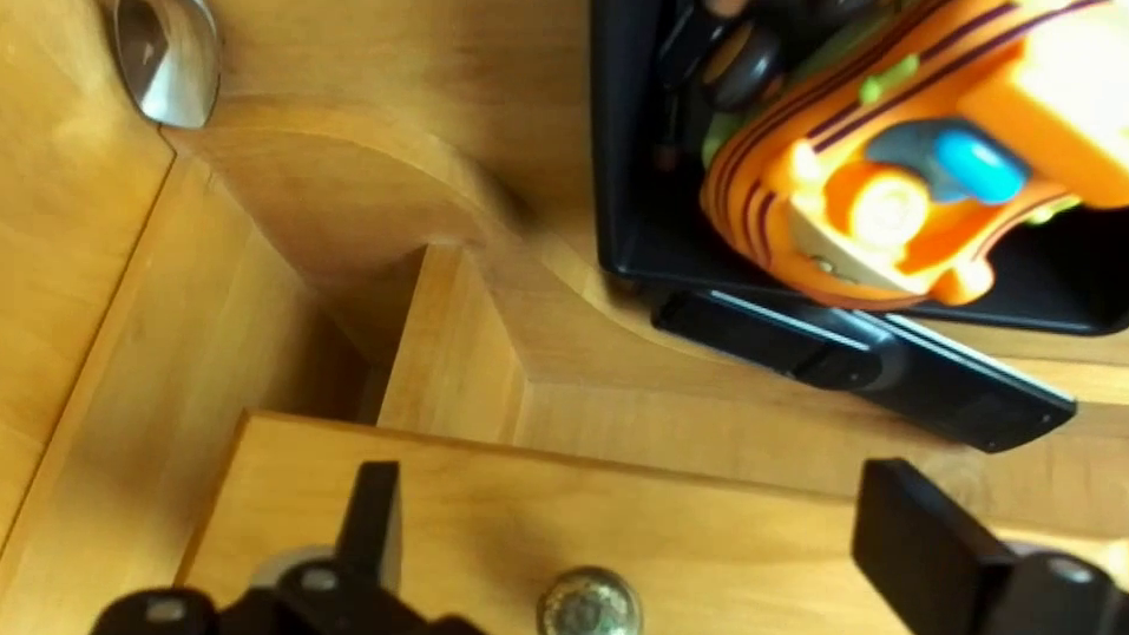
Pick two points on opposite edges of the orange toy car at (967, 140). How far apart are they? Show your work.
Actual size: about 6.4 cm
Endpoints: (873, 19), (1031, 221)
Apparent size = sqrt((1031 - 873)^2 + (221 - 19)^2) = 256 px
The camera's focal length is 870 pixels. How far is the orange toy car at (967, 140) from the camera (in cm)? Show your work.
Distance = focal length * actual size / apparent size = 870 * 6.4 / 256 = 21.8 cm
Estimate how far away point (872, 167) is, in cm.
22.1
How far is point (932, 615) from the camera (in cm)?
13.5
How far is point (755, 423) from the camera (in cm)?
44.5
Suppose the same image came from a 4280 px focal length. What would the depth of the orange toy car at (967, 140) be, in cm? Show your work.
Distance = focal length * actual size / apparent size = 4280 * 6.4 / 256 = 107.0 cm
